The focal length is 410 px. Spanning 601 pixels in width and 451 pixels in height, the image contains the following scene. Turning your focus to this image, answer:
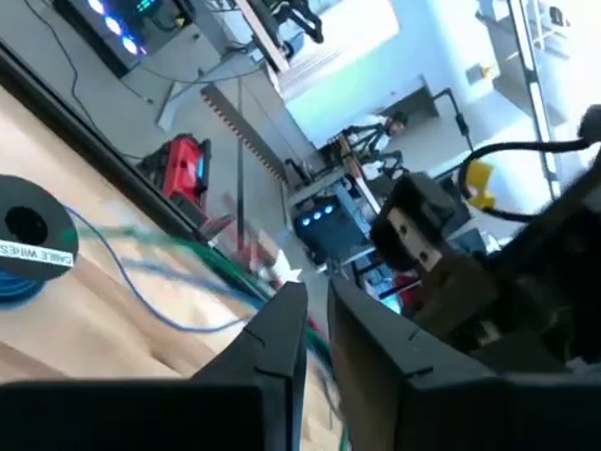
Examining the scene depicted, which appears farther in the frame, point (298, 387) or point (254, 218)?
point (254, 218)

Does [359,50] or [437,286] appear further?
[359,50]

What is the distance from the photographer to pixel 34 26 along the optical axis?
176.6 cm

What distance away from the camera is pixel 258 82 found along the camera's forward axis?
3.816 m

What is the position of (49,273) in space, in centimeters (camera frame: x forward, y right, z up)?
(22.7, -14.5, -2.8)

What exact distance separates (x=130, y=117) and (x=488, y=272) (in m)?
2.291

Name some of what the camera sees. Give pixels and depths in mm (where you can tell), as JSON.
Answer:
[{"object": "spool", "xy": [3, 238], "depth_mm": 208}, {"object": "coloured wires", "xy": [258, 286]}]

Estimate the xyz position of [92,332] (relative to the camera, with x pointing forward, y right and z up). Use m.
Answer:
(0.273, -0.144, -0.074)

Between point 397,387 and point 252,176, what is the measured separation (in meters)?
3.476

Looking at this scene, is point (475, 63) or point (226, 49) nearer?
point (226, 49)

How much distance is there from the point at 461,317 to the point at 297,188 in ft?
12.525

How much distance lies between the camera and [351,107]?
383.6 centimetres

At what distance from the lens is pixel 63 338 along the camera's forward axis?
24.9 centimetres

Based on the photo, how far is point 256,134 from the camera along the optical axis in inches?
148.58

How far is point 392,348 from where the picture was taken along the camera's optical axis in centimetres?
6.8

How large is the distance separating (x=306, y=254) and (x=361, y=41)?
1.944 m

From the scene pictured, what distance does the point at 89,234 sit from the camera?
12.27 inches

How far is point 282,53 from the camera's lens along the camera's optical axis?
218.2 centimetres
